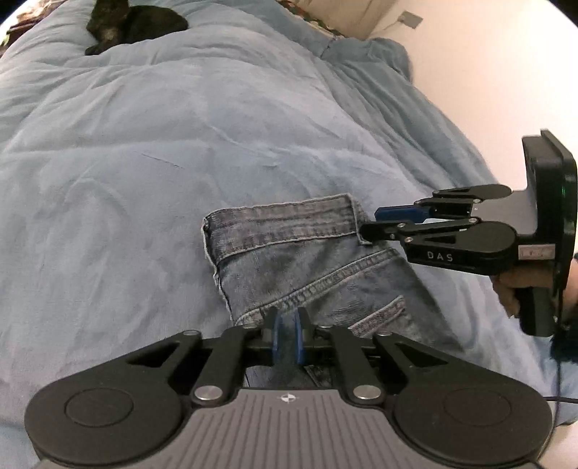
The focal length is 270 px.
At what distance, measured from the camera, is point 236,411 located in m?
0.051

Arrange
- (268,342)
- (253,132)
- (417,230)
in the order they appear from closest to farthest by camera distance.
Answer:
1. (268,342)
2. (417,230)
3. (253,132)

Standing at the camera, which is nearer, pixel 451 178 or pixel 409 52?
pixel 451 178

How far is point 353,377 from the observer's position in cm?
6.3

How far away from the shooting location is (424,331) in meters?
0.225

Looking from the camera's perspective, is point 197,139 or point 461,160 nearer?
point 197,139

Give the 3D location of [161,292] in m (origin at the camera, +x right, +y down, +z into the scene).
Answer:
(-0.096, 0.033, 0.182)

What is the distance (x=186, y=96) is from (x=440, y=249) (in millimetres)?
377

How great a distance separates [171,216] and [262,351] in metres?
0.172

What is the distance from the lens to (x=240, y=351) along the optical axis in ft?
0.258

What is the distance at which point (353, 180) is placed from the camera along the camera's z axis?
0.311 m

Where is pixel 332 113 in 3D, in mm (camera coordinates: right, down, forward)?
(69, -222, 398)

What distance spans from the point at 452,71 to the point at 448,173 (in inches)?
24.32

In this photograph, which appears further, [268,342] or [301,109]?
[301,109]

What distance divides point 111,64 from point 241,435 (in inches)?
24.02

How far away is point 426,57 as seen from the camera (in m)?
0.905

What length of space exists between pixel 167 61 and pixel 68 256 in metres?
0.437

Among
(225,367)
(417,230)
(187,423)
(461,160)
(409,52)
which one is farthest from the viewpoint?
(409,52)

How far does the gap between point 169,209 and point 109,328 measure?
117mm

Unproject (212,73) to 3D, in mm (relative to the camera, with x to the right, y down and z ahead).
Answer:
(-135, -304, 381)

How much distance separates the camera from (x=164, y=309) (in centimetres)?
17.6

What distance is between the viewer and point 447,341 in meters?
0.226

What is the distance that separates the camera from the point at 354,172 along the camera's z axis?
32.2 cm
